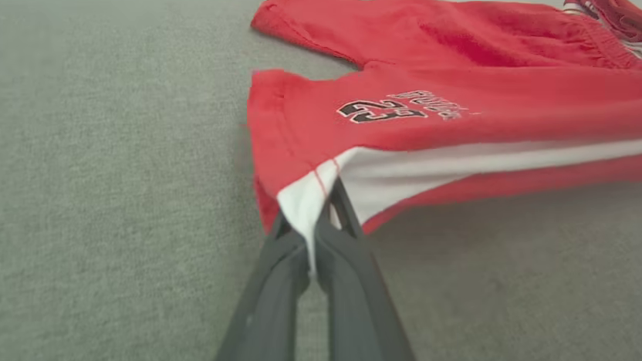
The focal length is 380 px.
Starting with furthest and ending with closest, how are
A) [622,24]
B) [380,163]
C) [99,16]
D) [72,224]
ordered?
[622,24], [99,16], [72,224], [380,163]

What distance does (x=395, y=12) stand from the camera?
0.34m

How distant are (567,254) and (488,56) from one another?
18.2 cm

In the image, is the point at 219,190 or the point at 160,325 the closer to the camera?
the point at 160,325

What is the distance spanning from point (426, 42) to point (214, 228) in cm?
25.6

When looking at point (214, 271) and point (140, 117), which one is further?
point (140, 117)

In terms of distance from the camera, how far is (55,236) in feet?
0.49

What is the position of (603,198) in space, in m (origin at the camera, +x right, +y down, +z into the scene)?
(0.178, 0.011, 0.238)

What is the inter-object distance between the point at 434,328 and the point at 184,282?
0.10m

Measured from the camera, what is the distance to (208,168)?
186 mm

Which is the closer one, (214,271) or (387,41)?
(214,271)

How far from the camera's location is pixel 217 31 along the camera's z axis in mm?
286

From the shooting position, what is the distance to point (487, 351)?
0.526 ft

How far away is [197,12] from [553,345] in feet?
1.08

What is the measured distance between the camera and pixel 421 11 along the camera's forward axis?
0.35 m

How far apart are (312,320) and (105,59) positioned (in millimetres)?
208

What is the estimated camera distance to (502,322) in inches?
6.70

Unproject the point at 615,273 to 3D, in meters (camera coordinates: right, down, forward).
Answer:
(0.158, 0.050, 0.203)

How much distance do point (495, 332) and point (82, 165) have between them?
20.3cm

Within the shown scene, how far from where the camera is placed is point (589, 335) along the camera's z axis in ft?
0.58

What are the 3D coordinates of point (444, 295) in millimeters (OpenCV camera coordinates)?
(56, 51, 171)

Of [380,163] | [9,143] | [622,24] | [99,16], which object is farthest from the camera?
[622,24]

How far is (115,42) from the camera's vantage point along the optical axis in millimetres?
251
